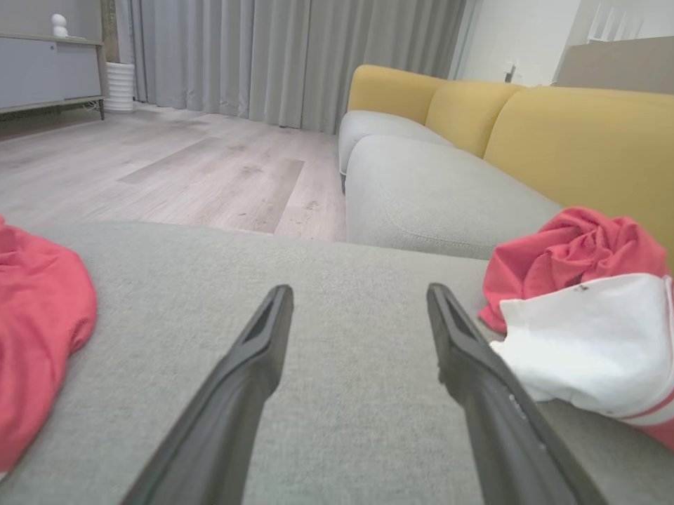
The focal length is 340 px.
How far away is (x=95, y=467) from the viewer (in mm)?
161

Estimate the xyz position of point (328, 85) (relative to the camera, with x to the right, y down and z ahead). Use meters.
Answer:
(-0.074, -1.638, 3.445)

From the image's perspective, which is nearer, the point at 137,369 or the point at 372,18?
the point at 137,369

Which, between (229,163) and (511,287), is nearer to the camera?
(511,287)

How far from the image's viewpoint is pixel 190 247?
0.367 metres

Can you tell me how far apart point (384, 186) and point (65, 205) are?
1150 mm

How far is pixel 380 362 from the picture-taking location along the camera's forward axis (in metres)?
0.239

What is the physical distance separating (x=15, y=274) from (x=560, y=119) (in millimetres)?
1338

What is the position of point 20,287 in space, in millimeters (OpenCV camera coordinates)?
(-236, 26, 260)

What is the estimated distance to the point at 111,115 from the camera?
2.708 meters

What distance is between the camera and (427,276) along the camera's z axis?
0.366m

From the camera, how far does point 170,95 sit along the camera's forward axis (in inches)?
137.03

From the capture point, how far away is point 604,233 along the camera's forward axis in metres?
0.235

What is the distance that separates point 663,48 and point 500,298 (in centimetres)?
140.6

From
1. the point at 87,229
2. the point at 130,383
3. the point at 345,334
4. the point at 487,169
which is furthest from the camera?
the point at 487,169

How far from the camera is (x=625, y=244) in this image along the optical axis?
0.219m

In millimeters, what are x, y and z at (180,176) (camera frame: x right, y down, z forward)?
(-746, -364, 1702)

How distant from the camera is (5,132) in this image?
1920 millimetres

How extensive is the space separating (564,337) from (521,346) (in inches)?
1.11

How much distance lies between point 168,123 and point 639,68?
9.509 feet

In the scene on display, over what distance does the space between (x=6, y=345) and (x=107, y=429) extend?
0.080 meters

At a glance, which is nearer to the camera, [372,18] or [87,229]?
[87,229]

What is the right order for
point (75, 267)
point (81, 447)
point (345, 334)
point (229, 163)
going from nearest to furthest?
1. point (81, 447)
2. point (345, 334)
3. point (75, 267)
4. point (229, 163)
